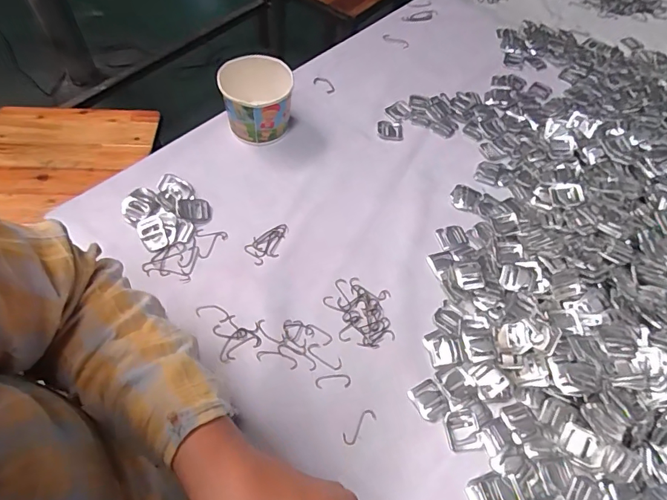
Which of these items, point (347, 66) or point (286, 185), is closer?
point (286, 185)

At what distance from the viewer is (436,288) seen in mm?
494

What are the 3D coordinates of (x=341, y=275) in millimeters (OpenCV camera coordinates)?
(8, 29, 492)

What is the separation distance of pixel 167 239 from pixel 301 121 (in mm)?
249

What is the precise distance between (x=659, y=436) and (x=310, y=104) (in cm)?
54.8

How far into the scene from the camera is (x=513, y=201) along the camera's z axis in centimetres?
55.9

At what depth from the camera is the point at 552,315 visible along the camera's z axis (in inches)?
17.87

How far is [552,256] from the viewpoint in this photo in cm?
49.2

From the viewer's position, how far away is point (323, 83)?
2.164 feet

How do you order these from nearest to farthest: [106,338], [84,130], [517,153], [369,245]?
[106,338] < [369,245] < [517,153] < [84,130]

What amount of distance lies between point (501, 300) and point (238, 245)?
0.294 m

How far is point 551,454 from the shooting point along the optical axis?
0.408 meters

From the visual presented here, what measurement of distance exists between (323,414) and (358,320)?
102 mm

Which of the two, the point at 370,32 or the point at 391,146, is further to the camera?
the point at 370,32

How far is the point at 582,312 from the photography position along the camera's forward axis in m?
0.452

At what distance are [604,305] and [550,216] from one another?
0.429 feet

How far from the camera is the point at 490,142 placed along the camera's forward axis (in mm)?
616

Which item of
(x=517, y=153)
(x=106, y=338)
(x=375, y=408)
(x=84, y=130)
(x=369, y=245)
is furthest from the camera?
(x=84, y=130)

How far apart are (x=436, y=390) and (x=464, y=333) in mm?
69

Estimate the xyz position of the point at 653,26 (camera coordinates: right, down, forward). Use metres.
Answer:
(0.553, -0.387, 0.789)

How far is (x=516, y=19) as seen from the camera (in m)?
0.774

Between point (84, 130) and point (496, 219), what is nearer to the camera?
point (496, 219)

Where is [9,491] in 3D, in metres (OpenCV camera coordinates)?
(-0.145, 0.108, 0.192)
